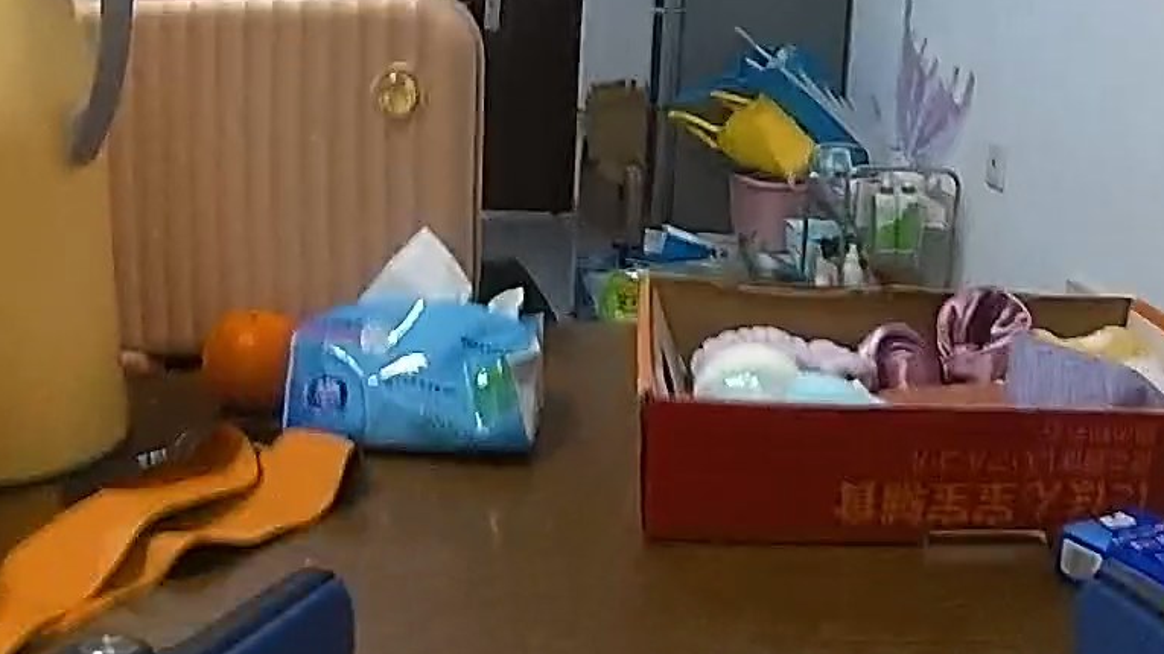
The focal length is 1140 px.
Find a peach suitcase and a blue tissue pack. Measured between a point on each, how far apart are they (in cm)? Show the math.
Peach suitcase: pixel (298, 152), depth: about 63.2 cm
Blue tissue pack: pixel (420, 380), depth: about 55.6 cm
Offset across the image: about 15.9 cm
Depth offset = 63.2 - 55.6 = 7.6 cm
Total distance = sqrt(offset across the image^2 + depth offset^2) = sqrt(15.9^2 + 7.6^2) = 17.6 cm
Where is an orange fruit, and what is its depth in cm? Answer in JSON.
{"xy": [248, 350], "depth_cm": 58.5}
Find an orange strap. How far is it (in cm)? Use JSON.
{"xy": [146, 548], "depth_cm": 42.3}
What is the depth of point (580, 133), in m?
4.737
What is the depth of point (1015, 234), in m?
2.031
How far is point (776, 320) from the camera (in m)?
0.692
